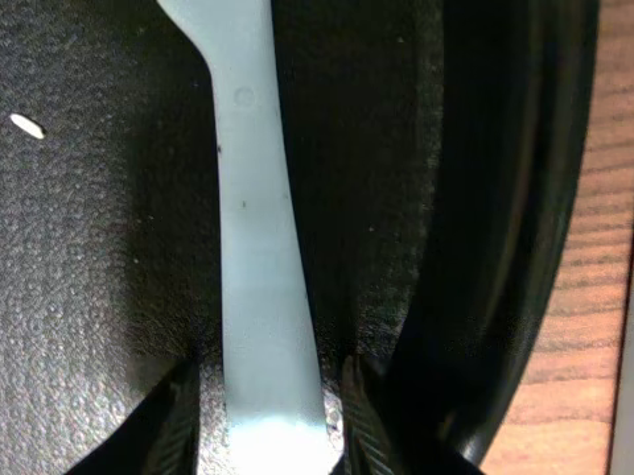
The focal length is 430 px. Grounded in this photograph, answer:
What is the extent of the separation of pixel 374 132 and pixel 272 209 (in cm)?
2.5

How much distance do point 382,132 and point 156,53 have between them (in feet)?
0.15

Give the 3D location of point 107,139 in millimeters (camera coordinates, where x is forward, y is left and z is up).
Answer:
(82, 42, 20)

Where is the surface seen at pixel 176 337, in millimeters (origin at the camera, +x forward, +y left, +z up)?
(92, 31, -22)

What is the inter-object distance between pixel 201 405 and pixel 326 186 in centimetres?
5.7

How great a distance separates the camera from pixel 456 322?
9.7 centimetres

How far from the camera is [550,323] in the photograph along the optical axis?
0.10 m

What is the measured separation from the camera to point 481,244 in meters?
0.09

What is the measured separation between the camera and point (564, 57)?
3.32 inches

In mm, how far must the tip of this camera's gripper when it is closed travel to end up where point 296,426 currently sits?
11

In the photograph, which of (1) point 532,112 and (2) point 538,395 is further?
(2) point 538,395

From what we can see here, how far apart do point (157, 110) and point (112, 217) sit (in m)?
0.02

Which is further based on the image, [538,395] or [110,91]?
[538,395]

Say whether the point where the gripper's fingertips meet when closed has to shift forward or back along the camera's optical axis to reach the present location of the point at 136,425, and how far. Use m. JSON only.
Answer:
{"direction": "back", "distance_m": 0.028}

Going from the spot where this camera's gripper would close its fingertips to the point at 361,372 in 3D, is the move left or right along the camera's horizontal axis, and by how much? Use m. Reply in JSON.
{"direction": "right", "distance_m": 0.019}

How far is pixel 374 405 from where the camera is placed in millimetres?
76

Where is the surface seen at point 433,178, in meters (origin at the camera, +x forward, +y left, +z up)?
(0.091, -0.024, 0.012)

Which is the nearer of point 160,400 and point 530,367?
point 160,400

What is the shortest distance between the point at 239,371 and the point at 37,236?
5.2 cm

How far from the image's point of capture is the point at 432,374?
9.8 centimetres

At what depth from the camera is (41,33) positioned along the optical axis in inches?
3.00

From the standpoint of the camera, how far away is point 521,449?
112 millimetres

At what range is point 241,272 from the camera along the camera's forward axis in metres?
0.09

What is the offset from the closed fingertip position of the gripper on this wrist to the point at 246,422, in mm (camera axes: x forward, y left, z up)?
(3, 6, -8)

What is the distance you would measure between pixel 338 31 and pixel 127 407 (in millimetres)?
93
